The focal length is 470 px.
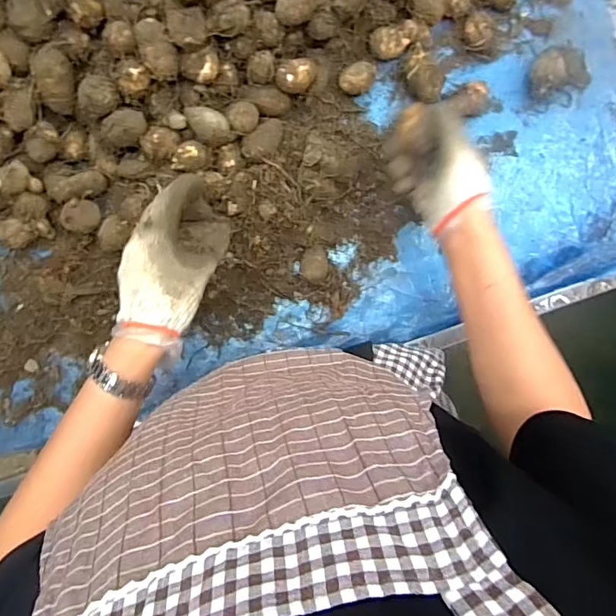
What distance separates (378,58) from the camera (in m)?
0.552

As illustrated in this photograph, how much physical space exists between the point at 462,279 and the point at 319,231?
0.175 meters

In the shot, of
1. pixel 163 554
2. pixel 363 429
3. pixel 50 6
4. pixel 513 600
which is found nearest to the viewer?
pixel 513 600

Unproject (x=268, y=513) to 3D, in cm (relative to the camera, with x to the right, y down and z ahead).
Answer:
(-2.1, 10.7, 25.1)

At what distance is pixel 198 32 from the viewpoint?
44.1 centimetres

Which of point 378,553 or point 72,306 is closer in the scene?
point 378,553

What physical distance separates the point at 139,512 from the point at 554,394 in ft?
1.123

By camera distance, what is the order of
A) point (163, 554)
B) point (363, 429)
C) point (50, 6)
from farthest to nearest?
1. point (50, 6)
2. point (363, 429)
3. point (163, 554)

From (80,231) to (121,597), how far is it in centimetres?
41.9

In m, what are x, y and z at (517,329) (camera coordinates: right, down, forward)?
(0.187, 0.018, 0.429)

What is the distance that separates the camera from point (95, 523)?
0.274 m

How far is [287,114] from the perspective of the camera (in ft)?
1.804

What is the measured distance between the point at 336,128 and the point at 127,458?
1.413 ft

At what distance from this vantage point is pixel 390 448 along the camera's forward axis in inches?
10.99

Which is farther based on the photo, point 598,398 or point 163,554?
point 598,398

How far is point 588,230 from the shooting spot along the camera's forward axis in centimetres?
58.2

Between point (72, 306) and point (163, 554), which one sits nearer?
point (163, 554)

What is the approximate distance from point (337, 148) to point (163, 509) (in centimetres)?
41.3

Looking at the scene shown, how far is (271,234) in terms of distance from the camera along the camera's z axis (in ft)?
1.793

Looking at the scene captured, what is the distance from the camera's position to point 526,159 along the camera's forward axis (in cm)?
57.3

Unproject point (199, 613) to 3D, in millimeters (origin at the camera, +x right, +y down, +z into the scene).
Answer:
(-47, 133, 210)

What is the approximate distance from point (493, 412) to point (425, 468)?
0.696ft

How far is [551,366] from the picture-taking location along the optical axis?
42.1 centimetres
